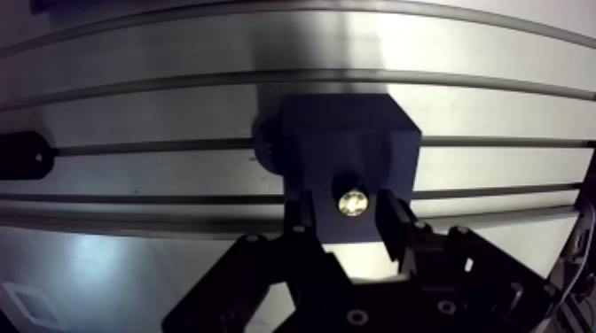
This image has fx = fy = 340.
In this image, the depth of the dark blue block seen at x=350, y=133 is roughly 169 millimeters.
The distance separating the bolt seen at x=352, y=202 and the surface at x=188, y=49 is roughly 147 millimeters.
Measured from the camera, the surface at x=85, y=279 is 319 millimeters away.
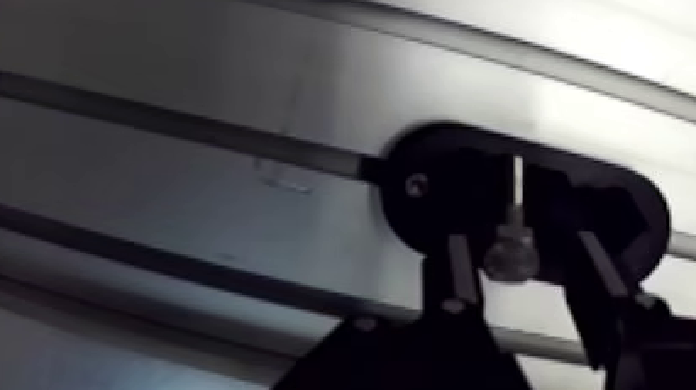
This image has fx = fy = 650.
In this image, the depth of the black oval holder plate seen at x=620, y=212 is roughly 208 millimeters.
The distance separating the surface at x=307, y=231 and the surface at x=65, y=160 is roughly 93 millimeters.
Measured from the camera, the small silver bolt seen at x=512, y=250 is 169 millimeters away.
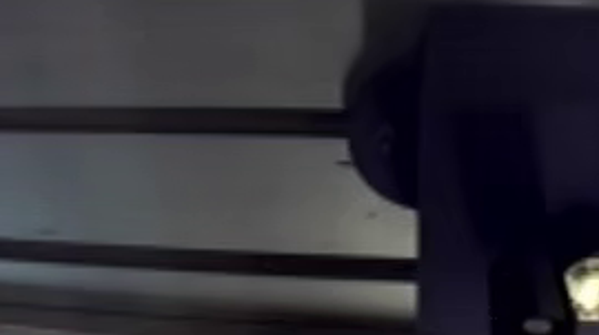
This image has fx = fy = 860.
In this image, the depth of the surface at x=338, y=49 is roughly 236 millimeters.
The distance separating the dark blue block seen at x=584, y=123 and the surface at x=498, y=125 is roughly 17 millimeters.
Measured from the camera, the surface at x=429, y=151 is 172 millimeters away.
